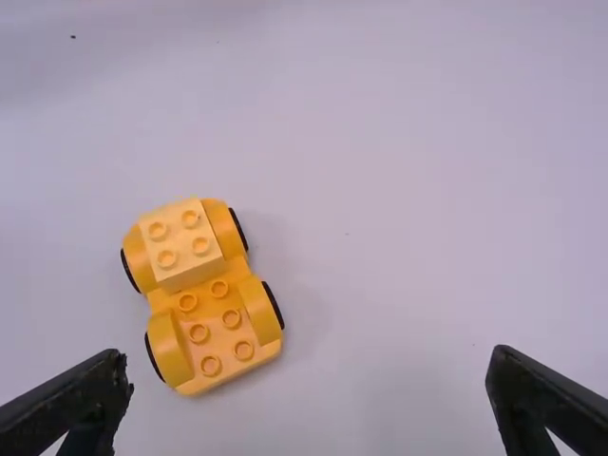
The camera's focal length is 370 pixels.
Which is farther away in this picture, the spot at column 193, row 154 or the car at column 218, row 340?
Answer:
the spot at column 193, row 154
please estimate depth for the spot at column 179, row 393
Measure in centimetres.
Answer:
approx. 17.9 centimetres
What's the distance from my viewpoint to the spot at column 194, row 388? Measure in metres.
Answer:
approx. 0.163 metres
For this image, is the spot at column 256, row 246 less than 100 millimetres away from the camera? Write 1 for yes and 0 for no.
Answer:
0
